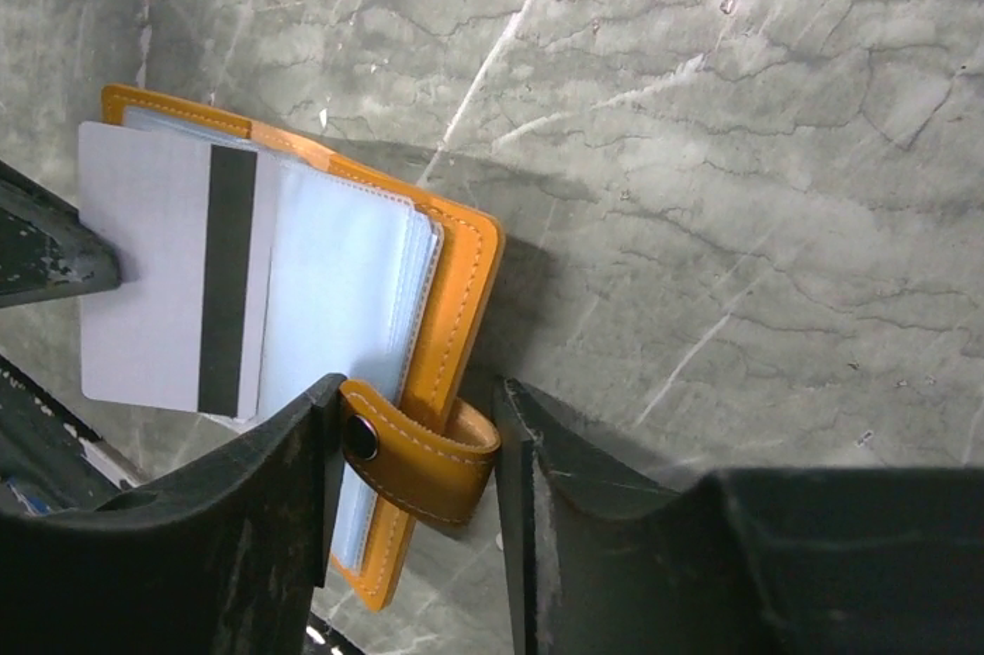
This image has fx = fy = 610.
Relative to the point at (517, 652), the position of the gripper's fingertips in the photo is higher.
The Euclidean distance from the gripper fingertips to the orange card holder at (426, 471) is 1.0 in.
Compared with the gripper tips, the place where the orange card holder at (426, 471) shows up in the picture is lower.
